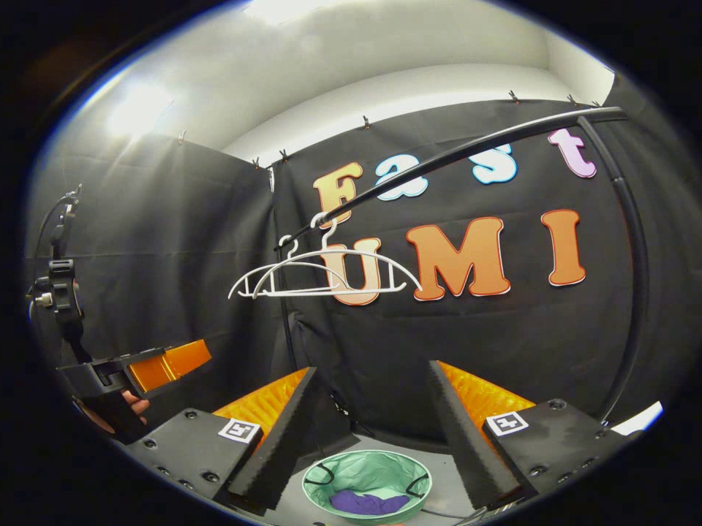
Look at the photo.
**how far away is point (423, 250) from the camera in this shot
No need to be exact. Say it as you would aloud.**
Thirty-five inches.

**Give me the range from the camera to point (256, 331). No need to be exact. Say it as you would aloud.**
Forty-one inches.

**How far off is point (211, 264) from whoever took this picture? No need to be exact. Say it as you would aloud.**
Thirty-eight inches.

**Which has more distance from the camera: point (241, 234) or point (475, 261)?**
Point (241, 234).

